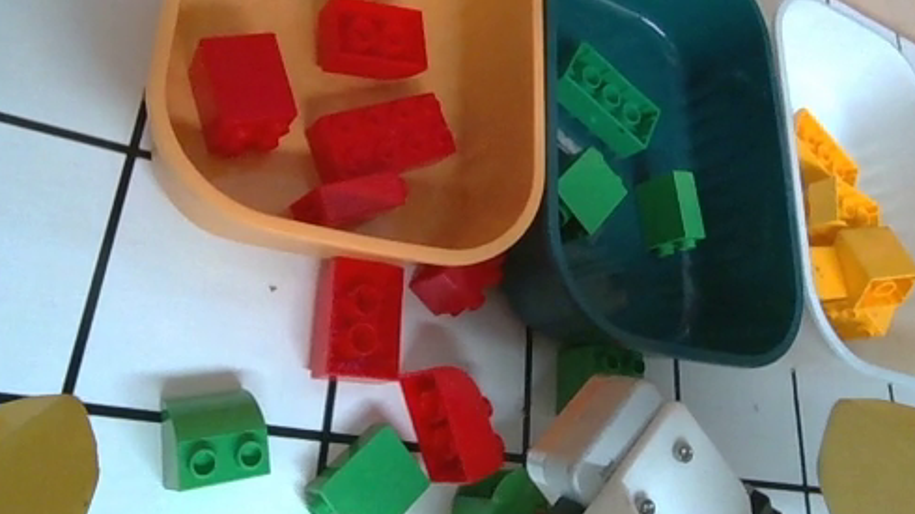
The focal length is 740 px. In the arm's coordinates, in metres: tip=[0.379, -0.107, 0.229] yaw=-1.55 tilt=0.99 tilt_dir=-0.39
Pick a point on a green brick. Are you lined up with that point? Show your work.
Green brick: pixel (215, 432)
Going straight down, the gripper lands at: (142, 468)
Offset right in the picture: about 0.017 m
Offset up in the picture: about 0.011 m
Picture right, in the arm's axes = (cos(yaw), sin(yaw)) = (cos(-1.55), sin(-1.55)) = (0.021, -1.000)
Picture up, in the arm's axes = (-sin(yaw), cos(yaw)) = (1.000, 0.021)
Move = offset right * picture right + offset up * picture up = 0.017 * (0.021, -1.000) + 0.011 * (1.000, 0.021) = (0.011, -0.017) m
New position = tip + move = (0.379, -0.107) + (0.011, -0.017) = (0.390, -0.124) m
Distance to move = sqrt(0.011^2 + (-0.017)^2) = 0.02025 m
Lined up (within 0.02 m)? 0.02025 >= 0.02, so no
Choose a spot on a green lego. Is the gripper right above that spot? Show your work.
Green lego: pixel (378, 479)
Going straight down, the gripper lands at: (142, 468)
Offset right in the picture: about 0.086 m
Offset up in the picture: about -0.003 m
Picture right, in the arm's axes = (cos(yaw), sin(yaw)) = (cos(-1.55), sin(-1.55)) = (0.021, -1.000)
Picture up, in the arm's axes = (-sin(yaw), cos(yaw)) = (1.000, 0.021)
Move = offset right * picture right + offset up * picture up = 0.086 * (0.021, -1.000) + (-0.003) * (1.000, 0.021) = (-0.001, -0.086) m
New position = tip + move = (0.379, -0.107) + (-0.001, -0.086) = (0.378, -0.193) m
Distance to move = sqrt((-0.001)^2 + (-0.086)^2) = 0.086 m
Lined up (within 0.02 m)? 0.086 >= 0.02, so no
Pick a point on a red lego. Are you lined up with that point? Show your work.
Red lego: pixel (245, 99)
Going straight down, the gripper lands at: (142, 468)
Offset right in the picture: about 0.011 m
Offset up in the picture: about 0.137 m
Picture right, in the arm's axes = (cos(yaw), sin(yaw)) = (cos(-1.55), sin(-1.55)) = (0.021, -1.000)
Picture up, in the arm's axes = (-sin(yaw), cos(yaw)) = (1.000, 0.021)
Move = offset right * picture right + offset up * picture up = 0.011 * (0.021, -1.000) + 0.137 * (1.000, 0.021) = (0.137, -0.008) m
New position = tip + move = (0.379, -0.107) + (0.137, -0.008) = (0.516, -0.115) m
Distance to move = sqrt(0.137^2 + (-0.008)^2) = 0.137 m
Lined up (within 0.02 m)? 0.137 >= 0.02, so no
